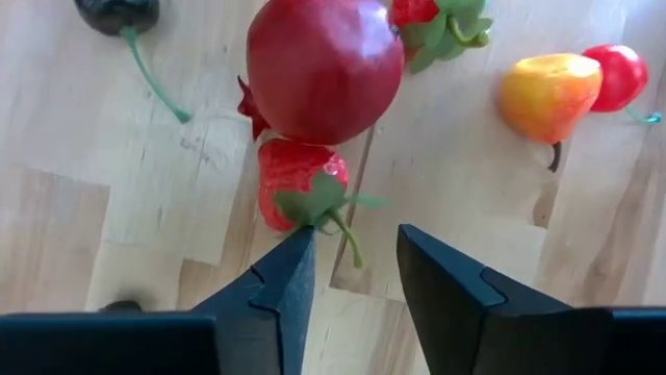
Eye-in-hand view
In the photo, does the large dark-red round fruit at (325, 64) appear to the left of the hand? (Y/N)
Y.
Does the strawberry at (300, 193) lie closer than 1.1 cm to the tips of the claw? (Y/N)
N.
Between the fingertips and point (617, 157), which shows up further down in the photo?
The fingertips.
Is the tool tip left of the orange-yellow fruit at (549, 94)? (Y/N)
Y.
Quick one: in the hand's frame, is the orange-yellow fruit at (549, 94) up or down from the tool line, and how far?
Up: 4.5 cm.
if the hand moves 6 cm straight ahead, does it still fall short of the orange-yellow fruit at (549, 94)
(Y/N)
N.
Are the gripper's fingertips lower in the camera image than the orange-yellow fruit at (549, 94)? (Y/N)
Y.
